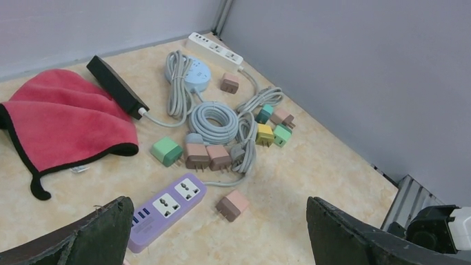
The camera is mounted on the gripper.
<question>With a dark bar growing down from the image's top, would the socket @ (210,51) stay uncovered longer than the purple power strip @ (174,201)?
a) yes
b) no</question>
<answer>b) no</answer>
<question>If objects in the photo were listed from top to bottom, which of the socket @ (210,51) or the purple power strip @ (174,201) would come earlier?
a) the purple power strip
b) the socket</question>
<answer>b) the socket</answer>
